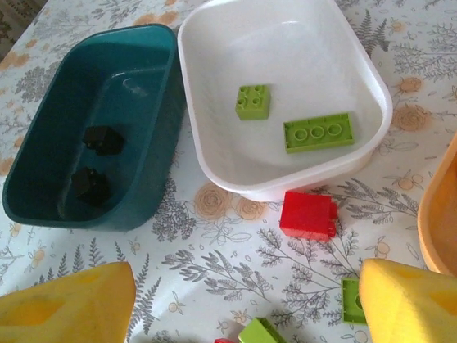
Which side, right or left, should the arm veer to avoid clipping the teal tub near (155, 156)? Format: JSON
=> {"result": "right"}
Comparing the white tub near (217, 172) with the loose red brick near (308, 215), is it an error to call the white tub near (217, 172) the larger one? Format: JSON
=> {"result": "no"}
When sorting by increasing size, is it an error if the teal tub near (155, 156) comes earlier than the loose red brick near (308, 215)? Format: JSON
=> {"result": "yes"}
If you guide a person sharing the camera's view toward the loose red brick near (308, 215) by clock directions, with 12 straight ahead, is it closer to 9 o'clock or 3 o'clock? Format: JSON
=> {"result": "3 o'clock"}
